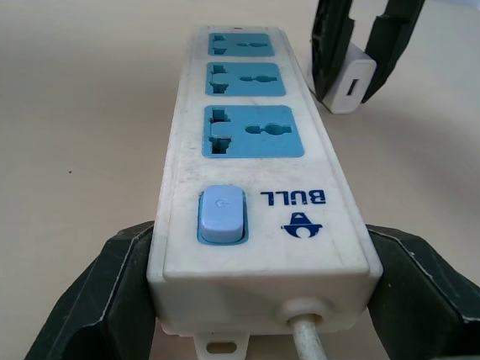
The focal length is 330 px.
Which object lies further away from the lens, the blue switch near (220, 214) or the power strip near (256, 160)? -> the power strip
